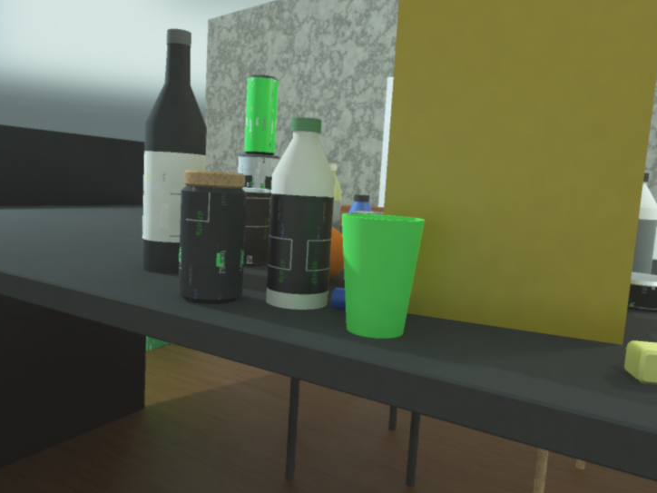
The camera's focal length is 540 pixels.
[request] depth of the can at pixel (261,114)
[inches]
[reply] 35.9 inches
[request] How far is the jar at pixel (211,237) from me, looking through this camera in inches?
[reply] 20.1 inches
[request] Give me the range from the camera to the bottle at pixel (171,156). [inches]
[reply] 25.6 inches
